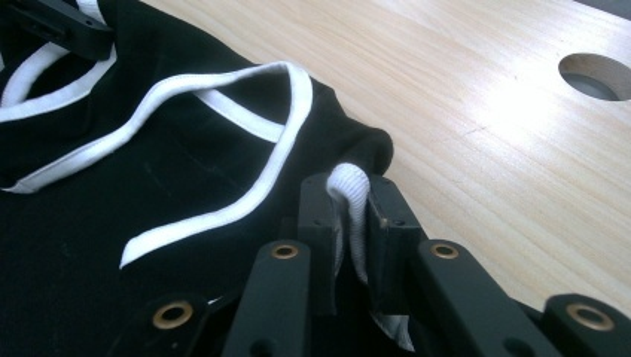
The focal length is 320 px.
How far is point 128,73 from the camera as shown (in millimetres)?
191

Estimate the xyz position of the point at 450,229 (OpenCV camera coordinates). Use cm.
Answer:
(6.9, 2.6, 16.4)

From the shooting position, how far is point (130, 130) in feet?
0.622

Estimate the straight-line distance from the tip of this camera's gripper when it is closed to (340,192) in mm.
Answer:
18

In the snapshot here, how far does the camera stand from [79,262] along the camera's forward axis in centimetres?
15.6

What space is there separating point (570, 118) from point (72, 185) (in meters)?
0.300

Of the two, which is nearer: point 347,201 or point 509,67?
point 347,201

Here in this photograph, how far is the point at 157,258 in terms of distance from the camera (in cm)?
15.1

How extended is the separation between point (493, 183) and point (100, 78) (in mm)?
238

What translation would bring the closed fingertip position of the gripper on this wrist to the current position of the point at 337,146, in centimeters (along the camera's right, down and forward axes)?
(0.1, -2.1, 3.1)

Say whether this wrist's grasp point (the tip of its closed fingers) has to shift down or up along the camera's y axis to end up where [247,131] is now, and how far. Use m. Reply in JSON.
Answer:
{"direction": "up", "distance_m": 0.033}

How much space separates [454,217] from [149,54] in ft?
0.644

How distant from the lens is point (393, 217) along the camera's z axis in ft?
0.262

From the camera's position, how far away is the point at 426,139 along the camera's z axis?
19.5cm

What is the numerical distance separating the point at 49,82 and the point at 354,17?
0.217 meters

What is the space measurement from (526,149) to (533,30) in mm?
123

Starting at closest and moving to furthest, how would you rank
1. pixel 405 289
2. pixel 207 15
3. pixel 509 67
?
pixel 405 289 → pixel 509 67 → pixel 207 15

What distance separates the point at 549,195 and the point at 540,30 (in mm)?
153

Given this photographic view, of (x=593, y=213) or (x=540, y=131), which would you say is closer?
(x=593, y=213)

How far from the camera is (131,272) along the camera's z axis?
5.78 inches

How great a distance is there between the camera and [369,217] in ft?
0.297

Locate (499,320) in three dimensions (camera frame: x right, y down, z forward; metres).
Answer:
(0.030, 0.023, 0.052)

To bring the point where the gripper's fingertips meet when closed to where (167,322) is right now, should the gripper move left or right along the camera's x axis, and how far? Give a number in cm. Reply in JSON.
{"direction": "left", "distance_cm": 3.4}

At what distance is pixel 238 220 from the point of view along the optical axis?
0.523 ft

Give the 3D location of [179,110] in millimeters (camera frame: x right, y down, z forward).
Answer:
(-80, -40, 190)

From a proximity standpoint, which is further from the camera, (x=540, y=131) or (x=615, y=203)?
(x=540, y=131)

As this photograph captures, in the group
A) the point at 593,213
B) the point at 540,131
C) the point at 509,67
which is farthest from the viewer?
the point at 509,67
